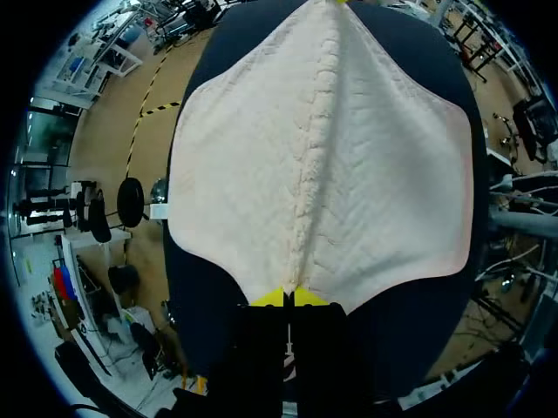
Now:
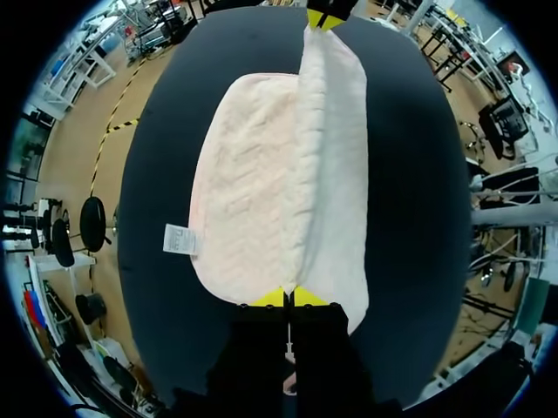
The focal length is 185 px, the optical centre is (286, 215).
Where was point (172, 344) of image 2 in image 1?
[205, 307]
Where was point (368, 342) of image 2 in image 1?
[371, 322]
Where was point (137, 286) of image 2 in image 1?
[179, 257]
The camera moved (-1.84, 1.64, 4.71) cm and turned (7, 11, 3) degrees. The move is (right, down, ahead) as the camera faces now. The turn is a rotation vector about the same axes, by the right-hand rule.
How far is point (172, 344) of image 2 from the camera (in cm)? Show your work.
In image 1: (205, 307)
Lens distortion: too large to triangulate
Depth by eye: about 20.7 cm
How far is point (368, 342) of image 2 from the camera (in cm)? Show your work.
In image 1: (371, 322)
Lens distortion: too large to triangulate
Depth by eye: about 22.2 cm
